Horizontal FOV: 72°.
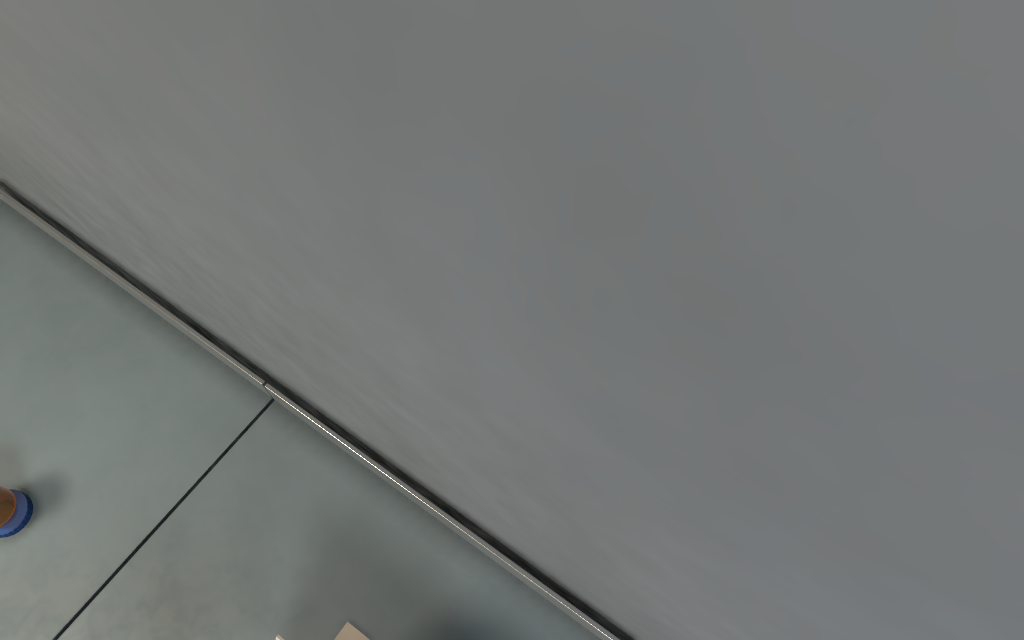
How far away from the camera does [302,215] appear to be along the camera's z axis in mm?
478

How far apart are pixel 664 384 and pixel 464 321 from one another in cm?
14.7

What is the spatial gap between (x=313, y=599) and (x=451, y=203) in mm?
886

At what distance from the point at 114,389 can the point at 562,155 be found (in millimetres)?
1169

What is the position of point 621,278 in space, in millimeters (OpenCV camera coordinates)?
(46, -18, 300)

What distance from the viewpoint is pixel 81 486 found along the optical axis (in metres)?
1.11

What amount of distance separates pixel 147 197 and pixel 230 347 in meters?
0.52

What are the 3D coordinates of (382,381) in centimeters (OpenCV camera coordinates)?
(-13.0, 6.2, 71.0)

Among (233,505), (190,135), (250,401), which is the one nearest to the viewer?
(190,135)

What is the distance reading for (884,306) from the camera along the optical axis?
0.22 m

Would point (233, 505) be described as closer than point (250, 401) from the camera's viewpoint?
Yes

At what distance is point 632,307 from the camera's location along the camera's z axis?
1.025 feet

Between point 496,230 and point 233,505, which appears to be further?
point 233,505

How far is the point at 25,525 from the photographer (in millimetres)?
1085

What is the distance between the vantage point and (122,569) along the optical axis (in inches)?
41.69

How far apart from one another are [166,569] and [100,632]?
11.5cm

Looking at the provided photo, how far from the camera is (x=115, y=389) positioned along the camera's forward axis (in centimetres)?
119.0

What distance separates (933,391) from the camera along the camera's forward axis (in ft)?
0.78

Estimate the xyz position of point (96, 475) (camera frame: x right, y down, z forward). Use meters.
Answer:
(-0.659, 0.247, 1.123)

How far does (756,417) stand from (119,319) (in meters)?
1.23

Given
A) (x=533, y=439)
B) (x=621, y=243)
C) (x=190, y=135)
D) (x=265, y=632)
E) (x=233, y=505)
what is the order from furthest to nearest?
(x=233, y=505) > (x=265, y=632) > (x=533, y=439) > (x=190, y=135) > (x=621, y=243)

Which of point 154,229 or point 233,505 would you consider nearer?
point 154,229

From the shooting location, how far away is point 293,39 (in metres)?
0.31
